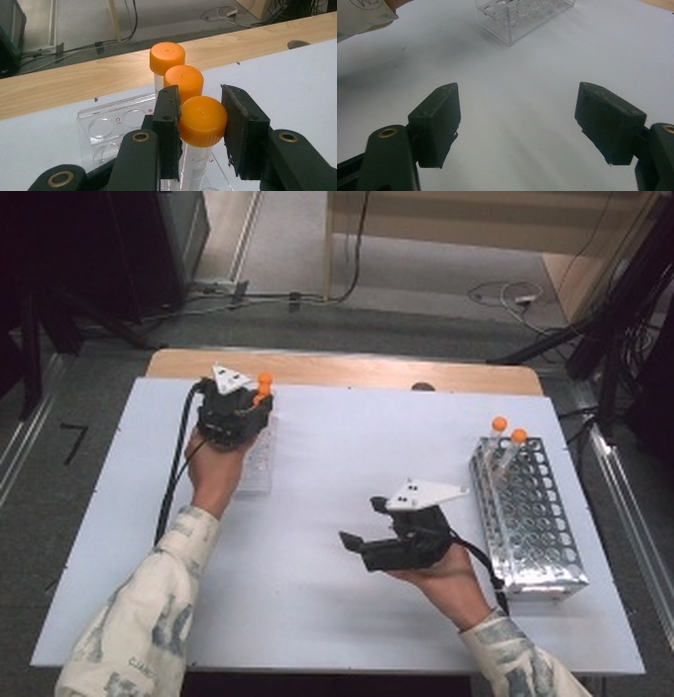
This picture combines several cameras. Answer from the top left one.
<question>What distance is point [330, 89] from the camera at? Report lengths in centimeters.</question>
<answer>27.2 centimeters</answer>
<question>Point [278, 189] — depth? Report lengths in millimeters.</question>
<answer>68 millimeters</answer>
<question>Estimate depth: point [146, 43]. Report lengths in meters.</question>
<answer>1.535 meters</answer>
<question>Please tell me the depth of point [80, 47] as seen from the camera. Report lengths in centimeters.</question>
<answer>150.9 centimeters</answer>
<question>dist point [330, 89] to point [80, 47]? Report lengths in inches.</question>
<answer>59.7 inches</answer>
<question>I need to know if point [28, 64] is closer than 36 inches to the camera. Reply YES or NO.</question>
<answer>NO</answer>
